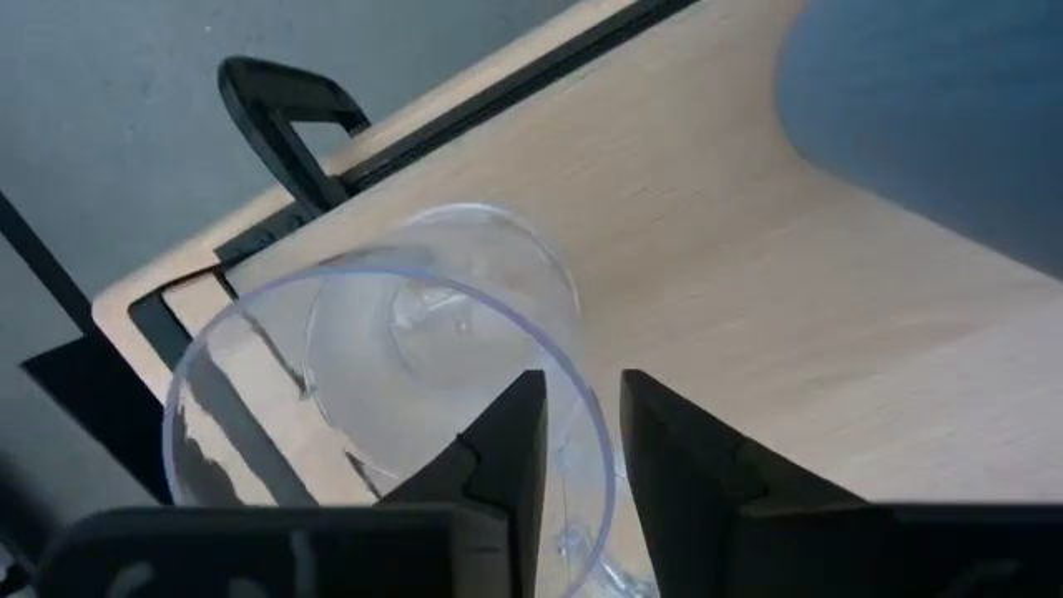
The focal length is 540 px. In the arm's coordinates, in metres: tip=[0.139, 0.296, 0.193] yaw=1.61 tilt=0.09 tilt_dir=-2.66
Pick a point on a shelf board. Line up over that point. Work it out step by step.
Shelf board: at (748, 284)
Where the gripper would land: (577, 326)
Error right in the image ≈ 0.048 m
Error up in the image ≈ 0.012 m
Image right, in the arm's axes = (cos(yaw), sin(yaw)) = (cos(1.61), sin(1.61)) = (-0.039, 0.999)
Image up, in the arm's axes = (-sin(yaw), cos(yaw)) = (-0.999, -0.039)
Move = error right × image right + error up × image up = 0.048 × (-0.039, 0.999) + 0.012 × (-0.999, -0.039) = (-0.014, 0.047) m
New position = tip + move = (0.139, 0.296) + (-0.014, 0.047) = (0.125, 0.343) m
Length of the move = √((-0.014)² + 0.047²) = 0.049 m
Lined up before the move (within 0.02 m)? 0.049 ≥ 0.02, so no
